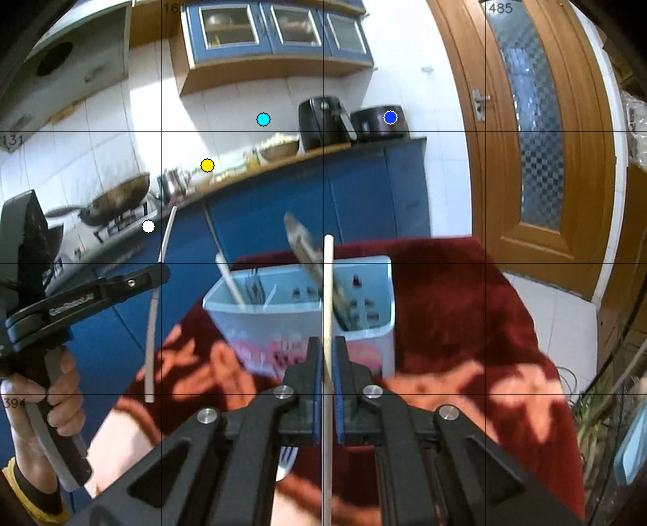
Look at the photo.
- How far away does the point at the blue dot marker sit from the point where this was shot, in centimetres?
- The camera is 108.8 centimeters from the point at the blue dot marker.
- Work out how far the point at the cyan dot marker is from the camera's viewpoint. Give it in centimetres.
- Its depth is about 111.4 centimeters.
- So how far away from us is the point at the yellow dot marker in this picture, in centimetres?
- The camera is 101.7 centimeters from the point at the yellow dot marker.
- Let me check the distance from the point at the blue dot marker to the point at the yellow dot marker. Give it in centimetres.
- Approximately 98.0 centimeters.
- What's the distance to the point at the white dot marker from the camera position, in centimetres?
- 54.2 centimeters, roughly.
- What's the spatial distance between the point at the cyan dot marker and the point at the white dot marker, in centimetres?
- Straight line: 93.8 centimeters.
